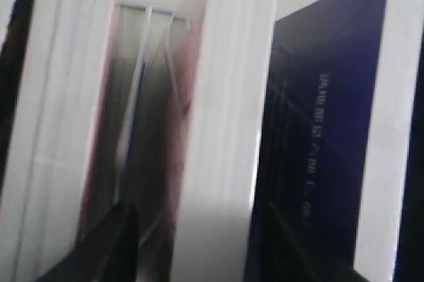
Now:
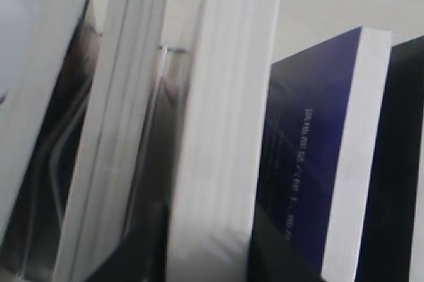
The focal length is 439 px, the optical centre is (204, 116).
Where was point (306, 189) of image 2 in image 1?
[326, 171]
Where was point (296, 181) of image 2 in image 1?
[312, 161]
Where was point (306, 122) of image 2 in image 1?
[322, 90]
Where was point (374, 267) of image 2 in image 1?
[410, 258]
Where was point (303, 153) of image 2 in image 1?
[319, 128]
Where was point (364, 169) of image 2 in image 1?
[401, 145]
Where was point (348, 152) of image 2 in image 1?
[380, 125]
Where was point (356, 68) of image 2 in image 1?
[387, 19]
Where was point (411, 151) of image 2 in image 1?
out of view
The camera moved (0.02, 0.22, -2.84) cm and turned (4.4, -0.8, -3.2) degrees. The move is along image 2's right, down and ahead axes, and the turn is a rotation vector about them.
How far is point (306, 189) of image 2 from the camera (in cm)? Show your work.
In image 1: (326, 171)
Lens distortion: small
With the camera's turn undone = (326, 171) rotated by (-4.4, 0.8, 3.2) degrees = (330, 213)
Disparity in x = 330 - 306 = 24 px
Pixels from centre = 330 - 204 = 126 px
Depth = (focal length * move right - pixels from centre * move ahead) / disparity = (439 * 0.02 - 126 * (-2.84)) / 24 = (8.78 - (-357.84)) / 24 = 366.62 / 24 = 15.3 cm
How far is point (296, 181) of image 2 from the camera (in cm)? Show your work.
In image 1: (312, 161)
Lens distortion: small
With the camera's turn undone = (312, 161) rotated by (-4.4, 0.8, 3.2) degrees = (316, 202)
Disparity in y = 202 - 181 = 21 px
Pixels from centre = 202 - 116 = 86 px
Depth = (focal length * move down - pixels from centre * move ahead) / disparity = (439 * 0.22 - 86 * (-2.84)) / 21 = (96.58 - (-244.24)) / 21 = 340.82 / 21 = 16.2 cm
